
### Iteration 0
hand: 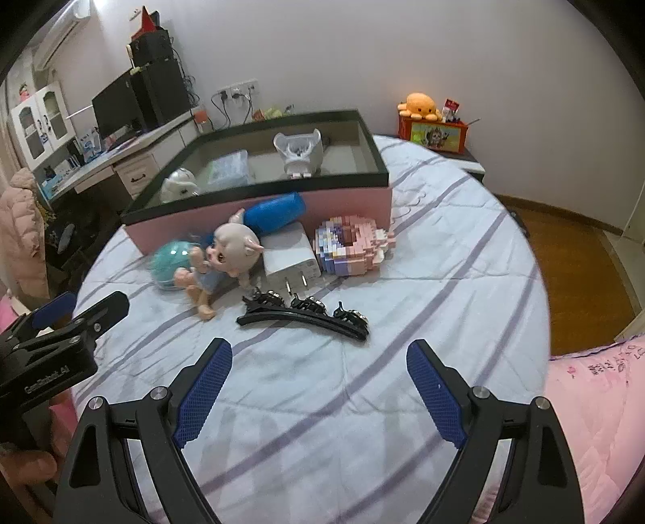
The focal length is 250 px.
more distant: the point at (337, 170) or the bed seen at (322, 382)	point at (337, 170)
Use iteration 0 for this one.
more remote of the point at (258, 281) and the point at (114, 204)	point at (114, 204)

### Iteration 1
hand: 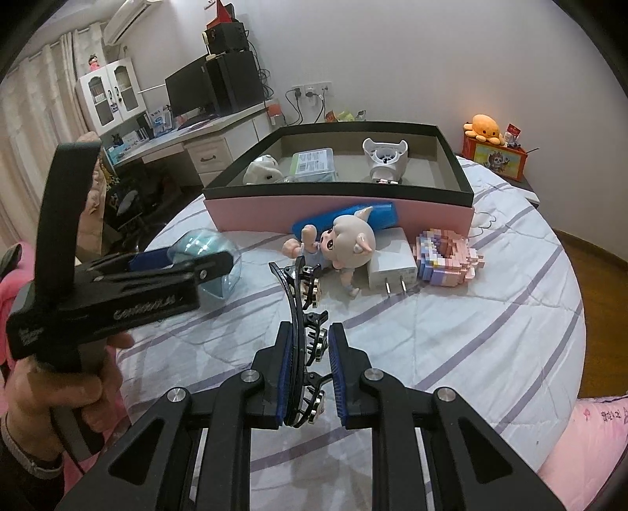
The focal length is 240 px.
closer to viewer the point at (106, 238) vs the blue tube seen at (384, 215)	blue tube seen at (384, 215)
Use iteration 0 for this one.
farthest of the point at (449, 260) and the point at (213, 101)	point at (213, 101)
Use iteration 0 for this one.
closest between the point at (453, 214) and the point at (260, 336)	point at (260, 336)
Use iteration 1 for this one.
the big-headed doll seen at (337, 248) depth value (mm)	171
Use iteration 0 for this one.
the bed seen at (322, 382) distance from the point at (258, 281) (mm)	95
